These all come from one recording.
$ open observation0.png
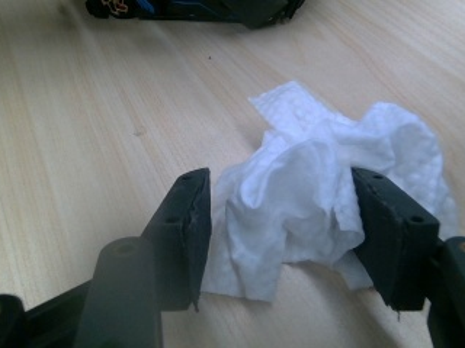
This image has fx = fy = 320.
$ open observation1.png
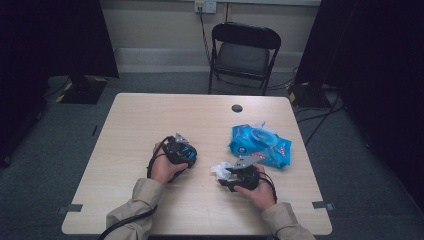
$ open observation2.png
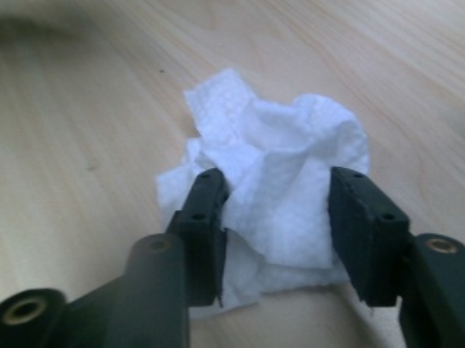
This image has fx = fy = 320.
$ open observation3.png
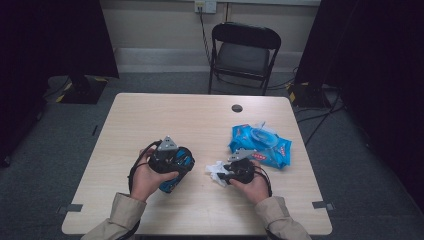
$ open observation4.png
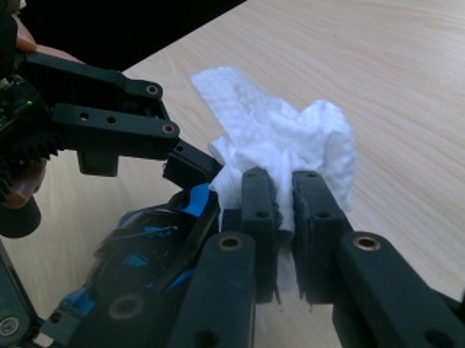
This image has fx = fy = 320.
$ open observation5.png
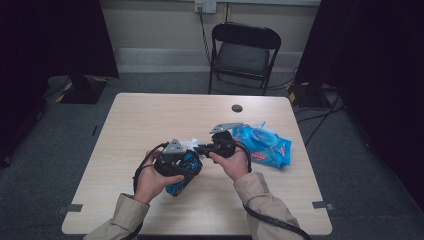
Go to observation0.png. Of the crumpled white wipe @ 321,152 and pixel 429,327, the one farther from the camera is the crumpled white wipe @ 321,152.
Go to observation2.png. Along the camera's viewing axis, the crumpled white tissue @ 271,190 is 90 mm out.
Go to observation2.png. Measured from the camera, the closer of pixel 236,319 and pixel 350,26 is pixel 236,319.
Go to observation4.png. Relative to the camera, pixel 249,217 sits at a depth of 73 mm.
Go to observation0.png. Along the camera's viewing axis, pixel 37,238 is 122 mm out.
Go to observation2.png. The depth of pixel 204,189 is 85 mm.
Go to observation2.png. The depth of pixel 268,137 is 103 mm.
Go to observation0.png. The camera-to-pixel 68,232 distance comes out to 122 mm.
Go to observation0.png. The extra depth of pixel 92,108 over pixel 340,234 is 74 mm.
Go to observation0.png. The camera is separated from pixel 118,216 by 123 mm.
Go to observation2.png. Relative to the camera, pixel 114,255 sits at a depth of 117 mm.
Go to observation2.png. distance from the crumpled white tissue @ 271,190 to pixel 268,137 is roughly 21 mm
